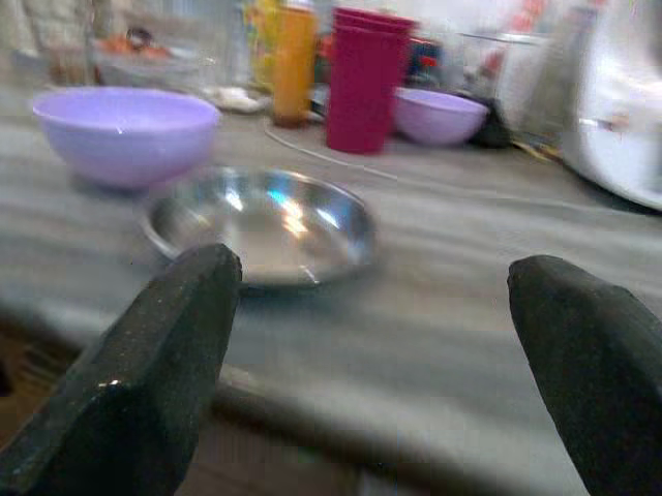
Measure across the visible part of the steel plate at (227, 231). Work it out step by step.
Real size ≈ 14.4 cm
Opposite edges: (144, 231), (375, 231)
Size in pixels = 375 - 144 = 231 px
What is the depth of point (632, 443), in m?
0.06
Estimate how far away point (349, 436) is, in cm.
18.0
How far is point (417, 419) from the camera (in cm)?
18.4
